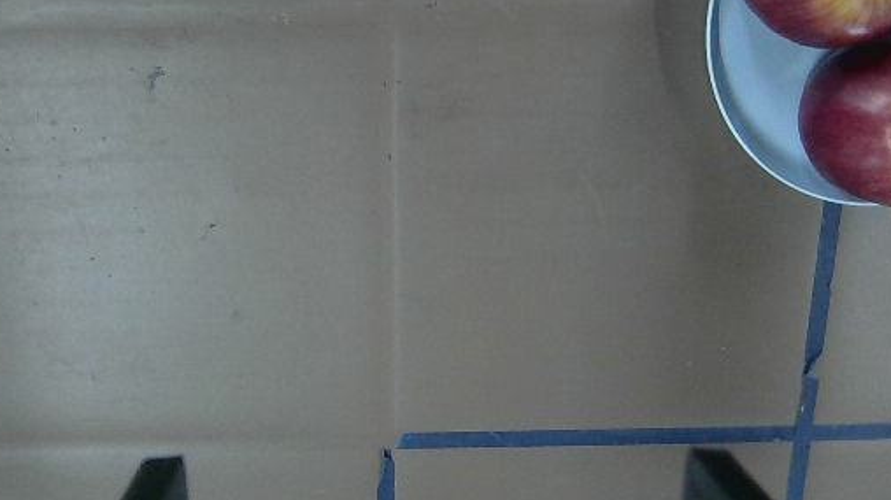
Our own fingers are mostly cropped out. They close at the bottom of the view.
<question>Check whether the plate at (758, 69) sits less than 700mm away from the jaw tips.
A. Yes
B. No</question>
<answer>A</answer>
